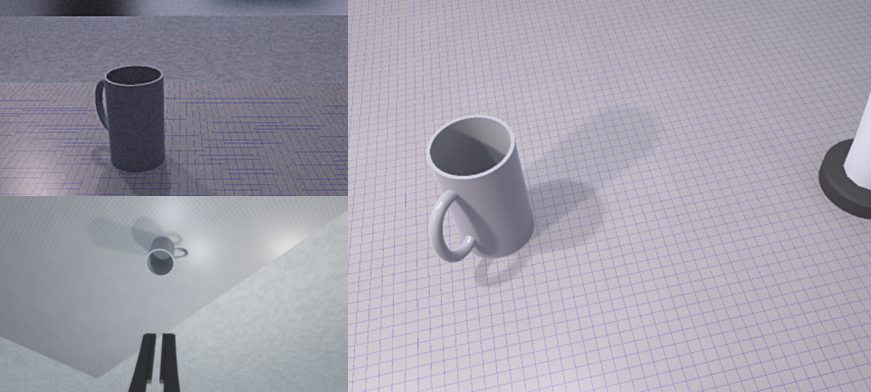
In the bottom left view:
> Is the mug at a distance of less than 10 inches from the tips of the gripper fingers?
No.
